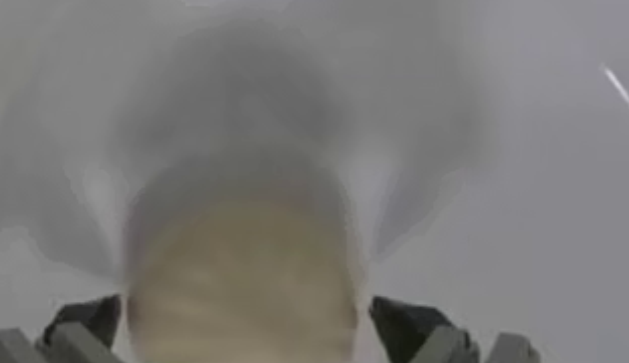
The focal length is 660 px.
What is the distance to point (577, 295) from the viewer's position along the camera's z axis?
0.908 ft

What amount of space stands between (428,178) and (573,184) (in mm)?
57

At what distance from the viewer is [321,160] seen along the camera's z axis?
25.3 cm

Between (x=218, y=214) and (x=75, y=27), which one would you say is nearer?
(x=75, y=27)

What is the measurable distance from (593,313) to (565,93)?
0.284ft

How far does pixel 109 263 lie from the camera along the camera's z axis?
23.7 centimetres

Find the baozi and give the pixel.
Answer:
[236, 265]

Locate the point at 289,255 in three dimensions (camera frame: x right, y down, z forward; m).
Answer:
(-0.011, 0.029, 0.264)

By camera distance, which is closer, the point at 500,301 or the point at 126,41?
the point at 126,41

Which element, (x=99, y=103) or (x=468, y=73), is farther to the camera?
(x=468, y=73)

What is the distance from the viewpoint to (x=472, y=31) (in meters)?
0.259

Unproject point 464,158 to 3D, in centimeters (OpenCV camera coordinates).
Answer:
(5.6, -0.9, 26.5)

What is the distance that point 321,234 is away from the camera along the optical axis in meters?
0.256

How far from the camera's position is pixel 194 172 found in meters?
0.242

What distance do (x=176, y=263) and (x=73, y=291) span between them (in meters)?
0.041

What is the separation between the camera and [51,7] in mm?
233

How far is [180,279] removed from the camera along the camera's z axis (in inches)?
10.06

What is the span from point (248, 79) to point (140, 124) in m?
0.043
